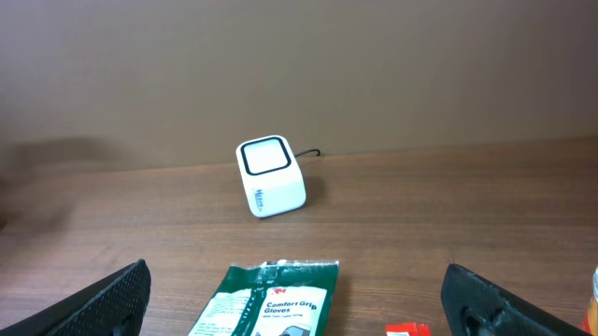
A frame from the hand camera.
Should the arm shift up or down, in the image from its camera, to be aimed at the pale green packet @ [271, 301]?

Down.

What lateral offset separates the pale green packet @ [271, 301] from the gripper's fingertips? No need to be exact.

Left: 25 mm.

